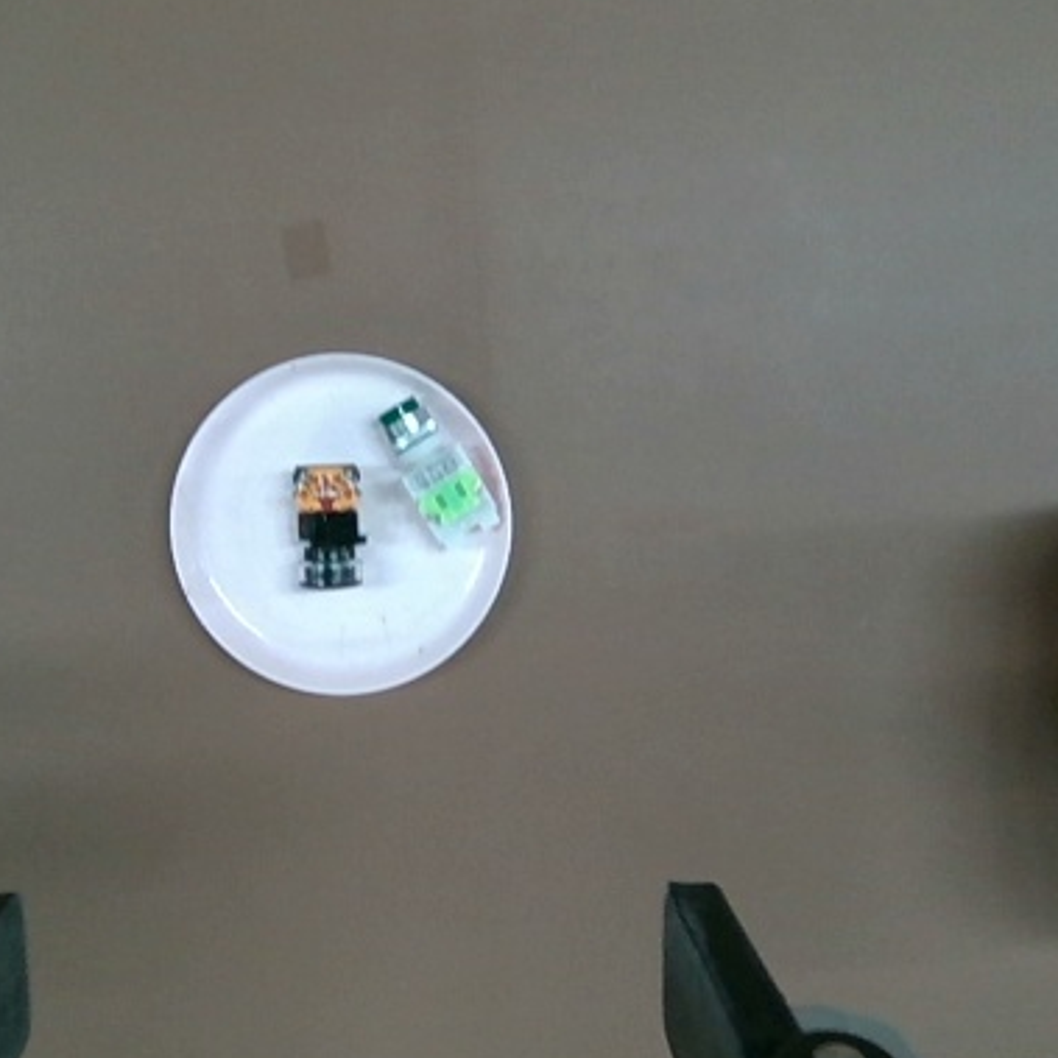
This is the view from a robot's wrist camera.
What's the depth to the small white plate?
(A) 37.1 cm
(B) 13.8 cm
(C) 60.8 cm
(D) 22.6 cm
C
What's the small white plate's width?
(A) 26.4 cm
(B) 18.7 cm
B
